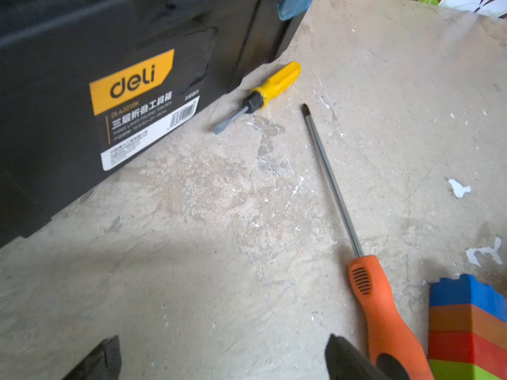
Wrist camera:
From the jaws, how far left or right is the black toolbox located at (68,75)? A rough figure will do. Spell it out. Answer: Left by fifty-six millimetres
From the jaws, how far left or right is the blue brick? A rough figure will do. Spell it out. Answer: Right by one hundred seventy-six millimetres
From the jaws, how far left or right is the yellow-handled screwdriver located at (263,93)? A rough figure will do. Spell it out. Answer: Right by thirty-two millimetres
From the jaws, how far left or right is the orange-handled screwdriver located at (398,355)? A rough figure will do. Spell it out. Answer: Right by one hundred six millimetres
